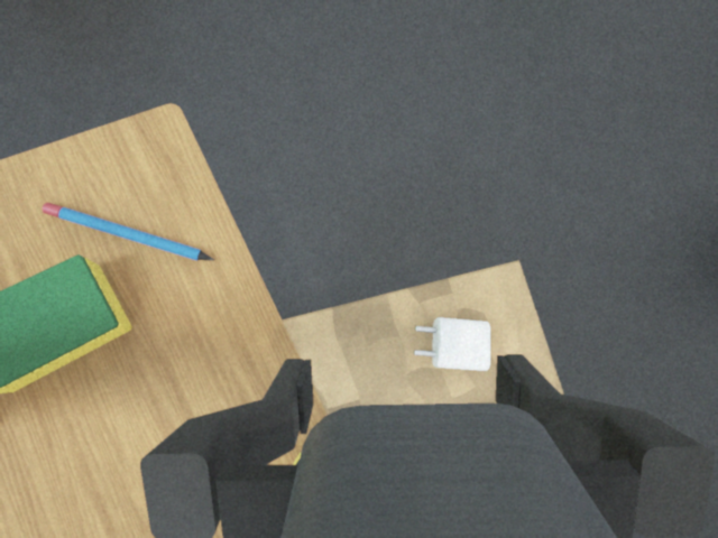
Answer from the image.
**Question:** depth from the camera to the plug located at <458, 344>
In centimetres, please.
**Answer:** roughly 35.5cm

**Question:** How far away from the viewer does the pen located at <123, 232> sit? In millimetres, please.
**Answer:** roughly 340mm

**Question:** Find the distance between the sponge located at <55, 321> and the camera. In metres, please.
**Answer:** roughly 0.297m

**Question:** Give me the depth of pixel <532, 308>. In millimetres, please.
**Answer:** roughly 390mm

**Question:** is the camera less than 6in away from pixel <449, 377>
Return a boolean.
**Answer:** false

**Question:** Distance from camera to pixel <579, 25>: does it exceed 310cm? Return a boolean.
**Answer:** false

